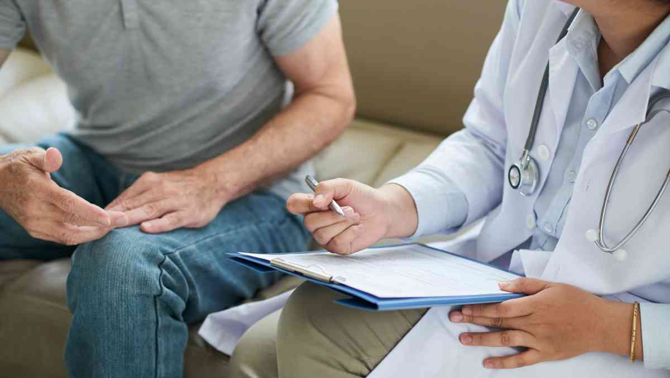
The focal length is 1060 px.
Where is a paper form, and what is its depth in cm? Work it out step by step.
Pixel: (403, 270)
Endpoints: (247, 254), (518, 277)
Size in the image = √((518 − 247)² + (277 − 254)²) = 272 px
True size ≈ 29.5 cm
Distance = focal length × true size / size in the image = 1060 × 29.5 / 272 = 115.0 cm
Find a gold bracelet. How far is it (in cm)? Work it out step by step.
Pixel: (633, 330)
Endpoints: (632, 362), (636, 302)
Size in the image = √((636 − 632)² + (362 − 302)²) = 60 px
True size ≈ 6.3 cm
Distance = focal length × true size / size in the image = 1060 × 6.3 / 60 = 111.3 cm
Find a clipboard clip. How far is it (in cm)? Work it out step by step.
Pixel: (305, 270)
Endpoints: (270, 261), (341, 277)
Size in the image = √((341 − 270)² + (277 − 261)²) = 73 px
True size ≈ 7.5 cm
Distance = focal length × true size / size in the image = 1060 × 7.5 / 73 = 108.9 cm
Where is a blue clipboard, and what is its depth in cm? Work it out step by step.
Pixel: (372, 299)
Endpoints: (229, 257), (522, 295)
Size in the image = √((522 − 229)² + (295 − 257)²) = 295 px
True size ≈ 29.4 cm
Distance = focal length × true size / size in the image = 1060 × 29.4 / 295 = 105.6 cm
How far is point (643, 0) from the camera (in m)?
1.106
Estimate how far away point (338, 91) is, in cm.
154.1
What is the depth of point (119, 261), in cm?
126.3
